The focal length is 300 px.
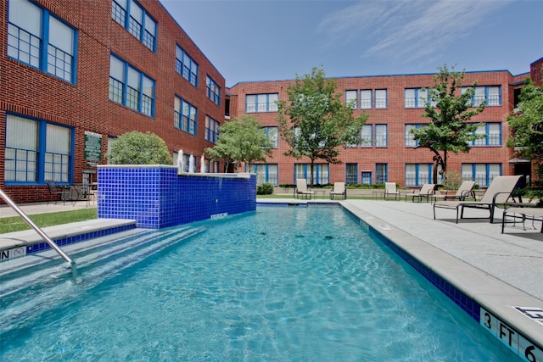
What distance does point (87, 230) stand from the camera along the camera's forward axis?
4605mm

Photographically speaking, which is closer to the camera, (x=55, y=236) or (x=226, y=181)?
(x=55, y=236)

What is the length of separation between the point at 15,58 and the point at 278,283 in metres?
10.3

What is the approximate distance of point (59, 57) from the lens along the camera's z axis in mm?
10305

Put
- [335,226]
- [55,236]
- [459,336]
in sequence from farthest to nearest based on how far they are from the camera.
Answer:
[335,226] → [55,236] → [459,336]

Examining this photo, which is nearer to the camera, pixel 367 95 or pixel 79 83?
pixel 79 83

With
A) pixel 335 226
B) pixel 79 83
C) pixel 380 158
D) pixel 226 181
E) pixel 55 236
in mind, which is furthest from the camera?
pixel 380 158

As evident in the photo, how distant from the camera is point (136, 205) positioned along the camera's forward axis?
6078 millimetres

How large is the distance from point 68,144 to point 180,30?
37.4 feet

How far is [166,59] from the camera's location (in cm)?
1723

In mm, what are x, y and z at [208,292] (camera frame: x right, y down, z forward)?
(-624, 1106, 3006)

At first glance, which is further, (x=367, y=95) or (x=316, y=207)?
(x=367, y=95)

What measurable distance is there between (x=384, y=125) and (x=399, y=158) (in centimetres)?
315

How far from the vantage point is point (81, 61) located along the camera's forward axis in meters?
11.1

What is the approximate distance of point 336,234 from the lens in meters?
6.27

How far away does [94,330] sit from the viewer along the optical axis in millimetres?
2234

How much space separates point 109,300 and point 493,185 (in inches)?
267

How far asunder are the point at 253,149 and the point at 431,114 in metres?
11.3

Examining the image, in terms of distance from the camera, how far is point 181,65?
63.1 ft

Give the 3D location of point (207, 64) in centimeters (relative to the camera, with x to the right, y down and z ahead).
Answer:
(-490, -888, 2327)

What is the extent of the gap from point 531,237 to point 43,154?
40.5 feet

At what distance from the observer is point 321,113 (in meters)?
21.0

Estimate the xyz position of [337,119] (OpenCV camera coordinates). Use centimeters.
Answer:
(455, -422, 2105)
